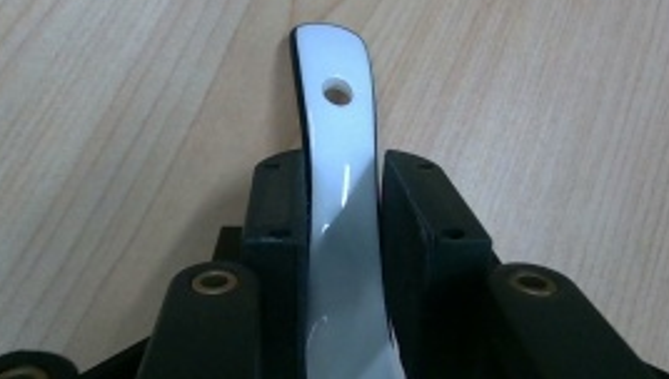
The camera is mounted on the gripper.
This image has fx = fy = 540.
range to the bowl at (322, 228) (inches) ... no bowl visible
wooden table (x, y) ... (13, 68)
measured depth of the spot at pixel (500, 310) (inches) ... 2.7
